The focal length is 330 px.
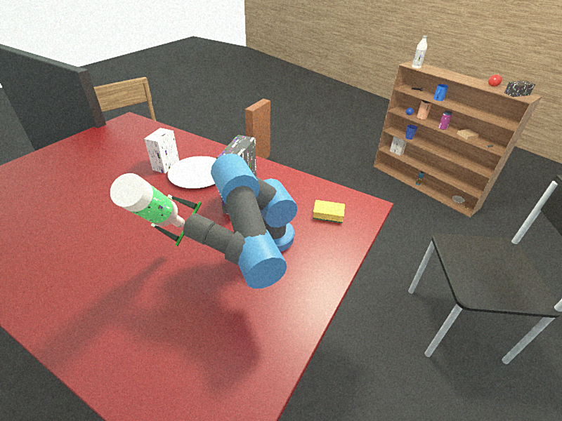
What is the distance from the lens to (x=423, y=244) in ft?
7.342

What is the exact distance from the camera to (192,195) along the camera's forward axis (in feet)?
4.133

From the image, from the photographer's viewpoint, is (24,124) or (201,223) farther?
(24,124)

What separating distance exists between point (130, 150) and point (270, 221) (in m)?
0.910

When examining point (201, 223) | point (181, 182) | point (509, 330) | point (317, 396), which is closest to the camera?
point (201, 223)

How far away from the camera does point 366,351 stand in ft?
5.400

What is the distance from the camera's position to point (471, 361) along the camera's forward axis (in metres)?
1.623

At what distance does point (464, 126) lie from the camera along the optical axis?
2.406m

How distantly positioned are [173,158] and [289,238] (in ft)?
2.206

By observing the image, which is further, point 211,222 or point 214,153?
point 214,153

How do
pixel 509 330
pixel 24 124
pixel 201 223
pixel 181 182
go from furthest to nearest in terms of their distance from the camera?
pixel 24 124 → pixel 509 330 → pixel 181 182 → pixel 201 223

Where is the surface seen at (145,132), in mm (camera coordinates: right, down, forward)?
(-680, -388, 1635)

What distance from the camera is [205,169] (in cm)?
139.3

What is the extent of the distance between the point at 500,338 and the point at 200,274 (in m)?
1.657

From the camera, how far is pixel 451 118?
8.053 ft

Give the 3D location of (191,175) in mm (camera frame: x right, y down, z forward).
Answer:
(-372, -147, 1358)

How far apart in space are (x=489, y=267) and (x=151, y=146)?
1.567 metres

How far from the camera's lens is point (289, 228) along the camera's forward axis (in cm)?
108.3

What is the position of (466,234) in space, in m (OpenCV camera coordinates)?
(1.319, 0.168, 2.331)

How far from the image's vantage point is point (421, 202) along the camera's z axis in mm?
2596

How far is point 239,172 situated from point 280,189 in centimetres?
18.5

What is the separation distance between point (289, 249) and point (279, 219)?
0.458 feet
